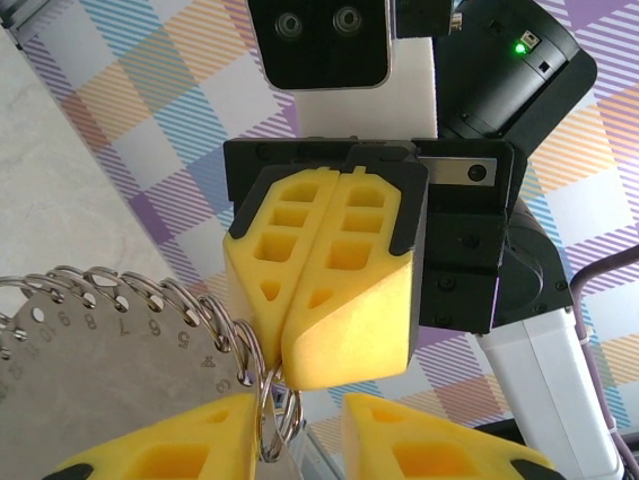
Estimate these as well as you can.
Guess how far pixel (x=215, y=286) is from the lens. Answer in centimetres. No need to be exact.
75
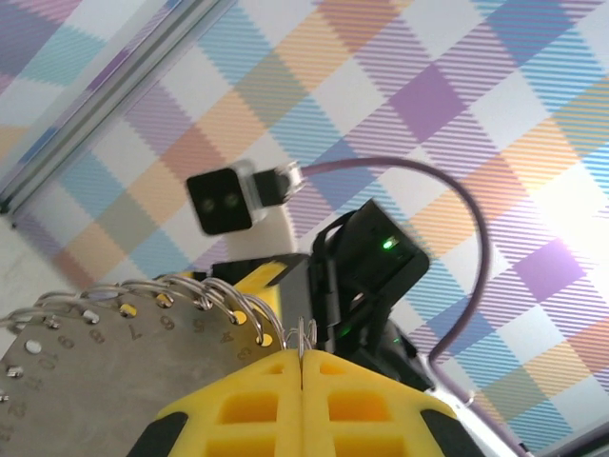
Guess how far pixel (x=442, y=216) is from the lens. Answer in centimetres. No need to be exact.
62
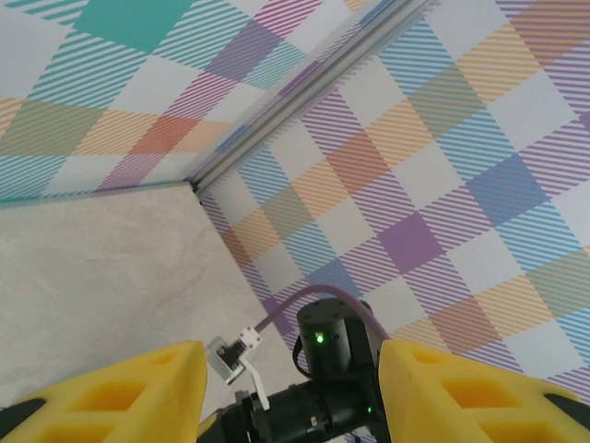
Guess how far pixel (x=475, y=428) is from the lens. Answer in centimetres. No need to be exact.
6
